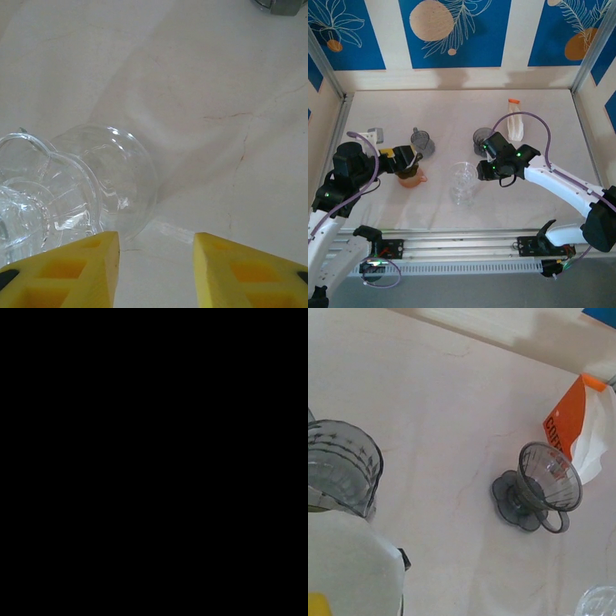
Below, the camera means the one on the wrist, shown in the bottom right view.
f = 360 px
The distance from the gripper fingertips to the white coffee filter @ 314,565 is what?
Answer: Something like 14.7 cm.
